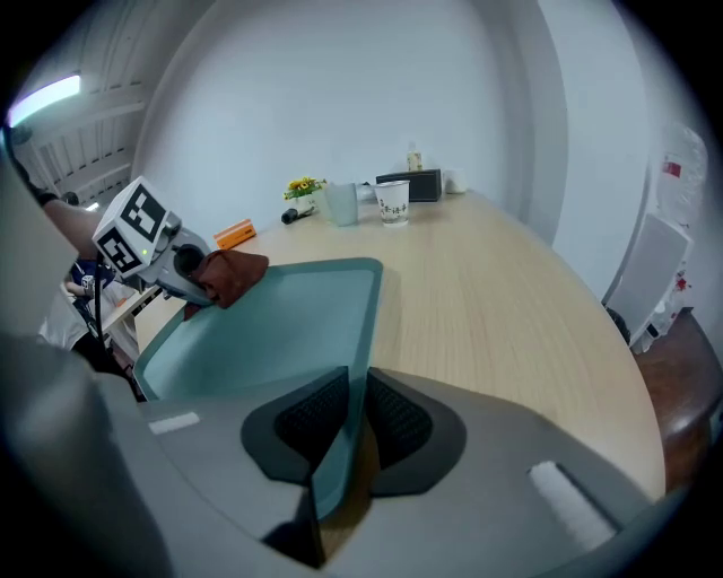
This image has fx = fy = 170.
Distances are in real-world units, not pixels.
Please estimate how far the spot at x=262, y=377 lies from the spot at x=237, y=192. Taking depth into account, the spot at x=262, y=377 and the spot at x=237, y=192 are 1501 millimetres apart.
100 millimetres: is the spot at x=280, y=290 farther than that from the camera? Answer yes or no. Yes
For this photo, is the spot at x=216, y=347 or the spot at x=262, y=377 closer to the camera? Between the spot at x=216, y=347 and the spot at x=262, y=377, the lens is nearest to the spot at x=262, y=377.
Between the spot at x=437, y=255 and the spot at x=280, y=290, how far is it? The direct distance between the spot at x=280, y=290 and the spot at x=437, y=255 works out to 215 millimetres.
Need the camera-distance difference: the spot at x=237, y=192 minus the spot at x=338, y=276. The distance from the camera to the spot at x=237, y=192 exceeds that to the spot at x=338, y=276 by 839 millimetres.
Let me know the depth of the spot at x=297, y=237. From the viewpoint of this photo, the spot at x=297, y=237 is 430 millimetres away.
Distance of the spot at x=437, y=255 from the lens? The spot at x=437, y=255 sits 223 millimetres from the camera.
